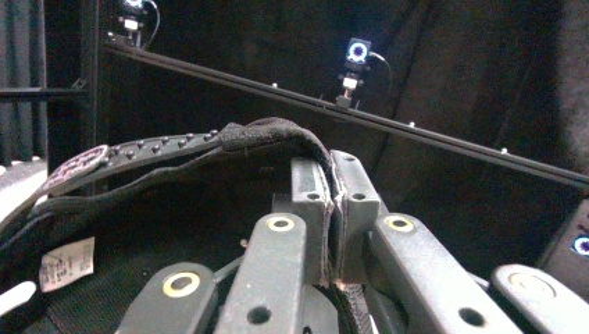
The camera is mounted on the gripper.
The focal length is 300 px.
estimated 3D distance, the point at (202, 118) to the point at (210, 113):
4.7 centimeters.
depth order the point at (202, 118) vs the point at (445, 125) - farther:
The point at (202, 118).
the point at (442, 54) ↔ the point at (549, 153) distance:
48.9 centimeters.
